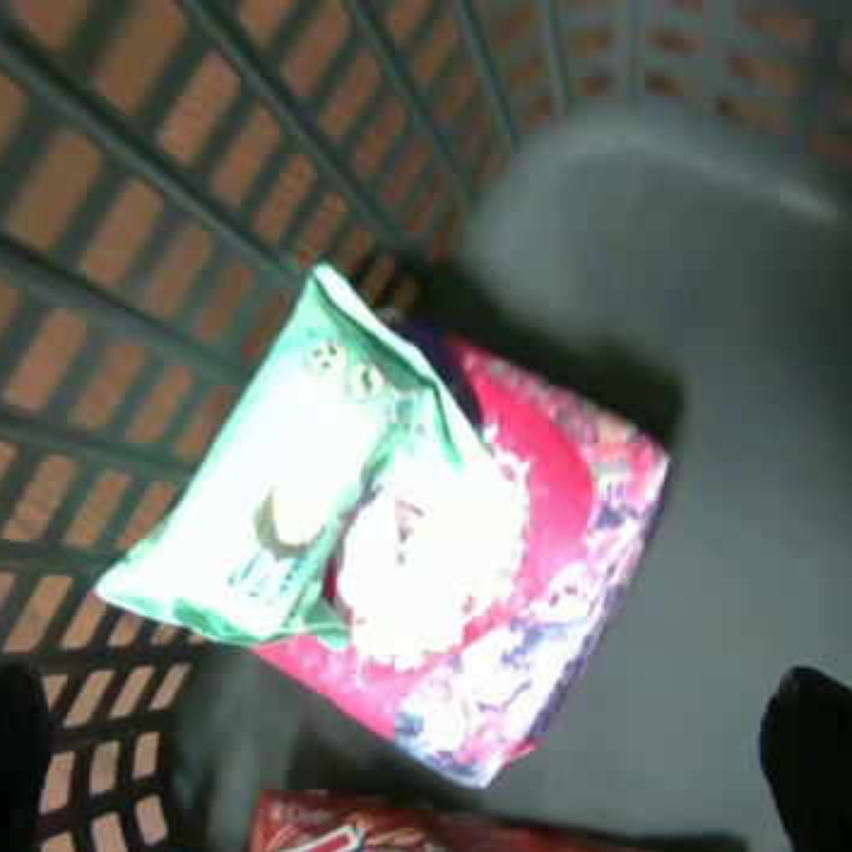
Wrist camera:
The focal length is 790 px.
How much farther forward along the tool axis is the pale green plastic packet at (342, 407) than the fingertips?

0.148 metres.

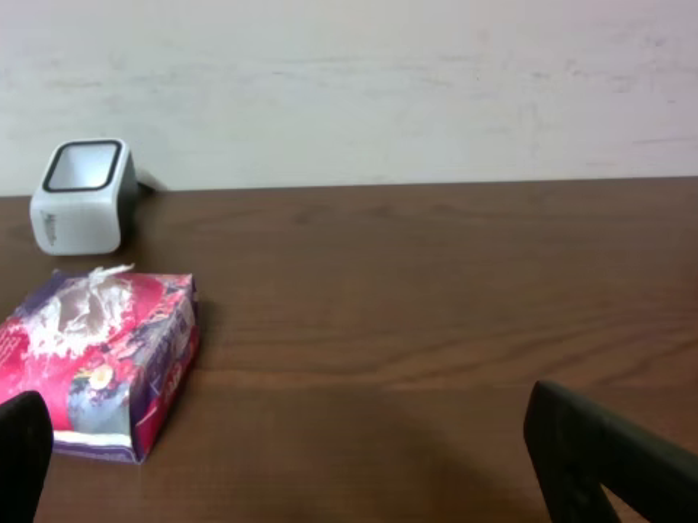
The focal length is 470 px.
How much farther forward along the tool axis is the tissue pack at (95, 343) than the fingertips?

0.160 metres.

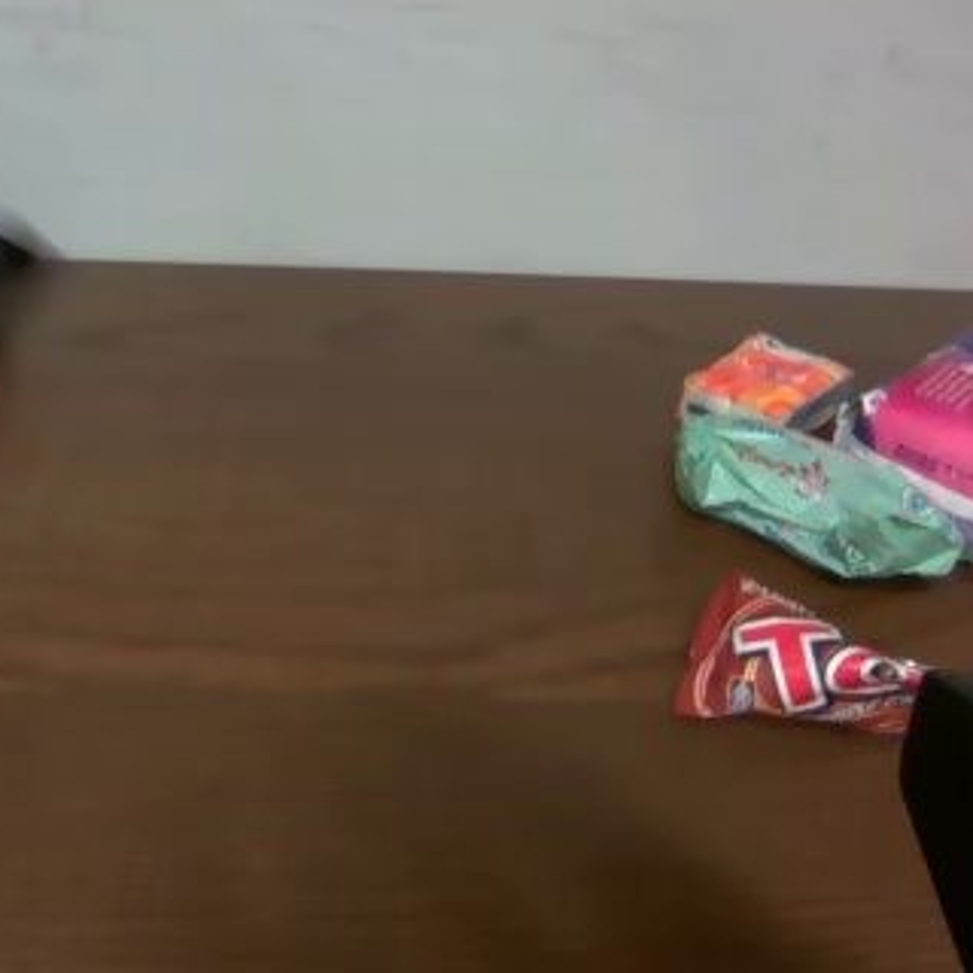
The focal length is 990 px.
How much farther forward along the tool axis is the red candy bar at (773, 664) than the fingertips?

0.178 metres.

